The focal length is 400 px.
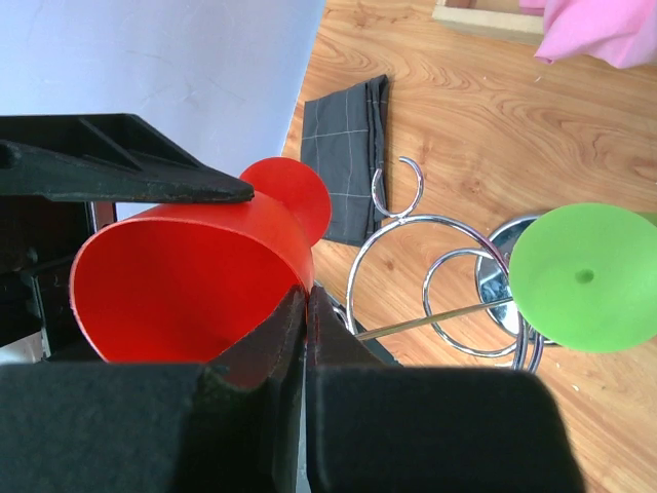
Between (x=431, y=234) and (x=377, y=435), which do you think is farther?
(x=431, y=234)

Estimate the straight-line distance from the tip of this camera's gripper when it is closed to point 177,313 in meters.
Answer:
0.070

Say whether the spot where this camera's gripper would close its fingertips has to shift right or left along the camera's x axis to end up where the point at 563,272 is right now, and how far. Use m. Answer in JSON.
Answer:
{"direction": "right", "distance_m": 0.133}

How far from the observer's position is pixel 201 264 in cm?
18.8

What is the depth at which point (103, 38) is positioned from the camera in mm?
595

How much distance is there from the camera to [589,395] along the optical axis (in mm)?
409

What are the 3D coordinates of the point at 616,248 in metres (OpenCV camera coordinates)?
(0.142, 0.002, 0.193)

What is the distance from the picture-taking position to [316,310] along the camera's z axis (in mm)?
114

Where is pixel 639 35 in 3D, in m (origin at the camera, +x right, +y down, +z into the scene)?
(0.234, -0.155, 0.296)

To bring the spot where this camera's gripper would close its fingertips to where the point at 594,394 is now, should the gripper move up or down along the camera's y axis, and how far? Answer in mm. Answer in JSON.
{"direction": "down", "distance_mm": 135}

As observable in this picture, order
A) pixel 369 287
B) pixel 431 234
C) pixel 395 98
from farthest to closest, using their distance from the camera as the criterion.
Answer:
pixel 369 287 → pixel 395 98 → pixel 431 234

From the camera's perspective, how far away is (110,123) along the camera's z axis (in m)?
0.176

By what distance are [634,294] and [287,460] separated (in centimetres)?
19.3

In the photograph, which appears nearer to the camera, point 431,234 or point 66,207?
point 66,207

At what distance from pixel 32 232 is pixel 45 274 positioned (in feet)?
0.063

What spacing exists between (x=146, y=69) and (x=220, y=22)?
0.489 feet

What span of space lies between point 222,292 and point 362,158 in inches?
17.61

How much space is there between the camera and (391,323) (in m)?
0.604

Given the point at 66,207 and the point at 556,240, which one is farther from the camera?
the point at 556,240

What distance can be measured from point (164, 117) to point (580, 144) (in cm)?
63.5

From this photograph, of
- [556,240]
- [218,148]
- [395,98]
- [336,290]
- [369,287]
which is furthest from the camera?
[218,148]

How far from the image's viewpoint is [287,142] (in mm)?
793

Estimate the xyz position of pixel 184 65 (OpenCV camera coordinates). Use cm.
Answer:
(-24.2, -30.6, 67.9)

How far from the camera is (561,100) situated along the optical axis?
0.423 meters

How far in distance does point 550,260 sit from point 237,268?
0.166 meters

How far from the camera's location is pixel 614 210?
0.192 metres

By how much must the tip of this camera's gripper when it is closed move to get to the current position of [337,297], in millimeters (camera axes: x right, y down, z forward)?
(27, 73, 544)
